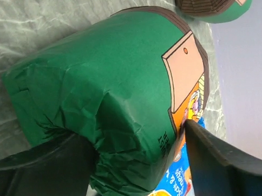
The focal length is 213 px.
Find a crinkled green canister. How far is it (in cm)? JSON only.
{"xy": [107, 96], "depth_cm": 9.5}
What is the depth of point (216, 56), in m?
0.582
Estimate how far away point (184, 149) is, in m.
0.310
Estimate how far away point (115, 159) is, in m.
0.113
